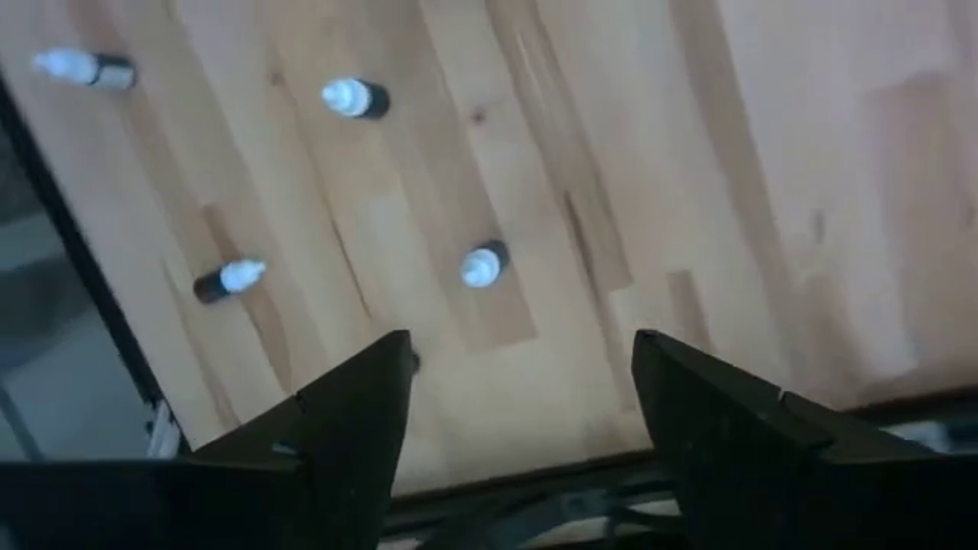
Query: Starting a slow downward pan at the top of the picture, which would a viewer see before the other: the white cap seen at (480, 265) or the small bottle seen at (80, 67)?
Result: the small bottle
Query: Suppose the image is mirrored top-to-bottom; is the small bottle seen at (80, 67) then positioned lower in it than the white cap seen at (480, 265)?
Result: yes
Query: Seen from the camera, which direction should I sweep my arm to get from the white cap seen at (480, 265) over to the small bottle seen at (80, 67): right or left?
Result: left
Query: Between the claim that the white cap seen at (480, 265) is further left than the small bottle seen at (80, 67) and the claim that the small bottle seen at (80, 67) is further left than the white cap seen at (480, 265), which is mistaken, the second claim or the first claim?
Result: the first claim
